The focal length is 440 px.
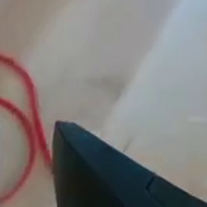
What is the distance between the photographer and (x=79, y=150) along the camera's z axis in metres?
0.09

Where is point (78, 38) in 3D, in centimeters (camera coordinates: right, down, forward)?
(-1.2, -3.0, 21.0)

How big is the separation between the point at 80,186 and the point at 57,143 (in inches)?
0.69

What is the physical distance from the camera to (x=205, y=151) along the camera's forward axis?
0.679 feet

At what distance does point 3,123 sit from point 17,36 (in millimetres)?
44

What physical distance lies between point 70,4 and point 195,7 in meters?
0.07

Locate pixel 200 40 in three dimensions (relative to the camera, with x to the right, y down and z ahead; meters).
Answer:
(0.046, -0.031, 0.234)

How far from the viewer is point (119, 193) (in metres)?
0.07

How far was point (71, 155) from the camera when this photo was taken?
0.09 meters

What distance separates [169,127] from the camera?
0.677 feet

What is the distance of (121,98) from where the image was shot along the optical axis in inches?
8.03

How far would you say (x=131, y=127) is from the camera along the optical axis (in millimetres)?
200

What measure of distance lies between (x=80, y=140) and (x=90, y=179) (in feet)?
0.05

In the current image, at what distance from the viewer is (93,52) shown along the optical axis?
209 mm

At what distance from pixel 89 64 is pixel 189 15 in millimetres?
65

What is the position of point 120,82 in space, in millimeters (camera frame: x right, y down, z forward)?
(7, -10, 207)

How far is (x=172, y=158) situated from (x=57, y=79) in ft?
0.19

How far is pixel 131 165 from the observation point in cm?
8.7
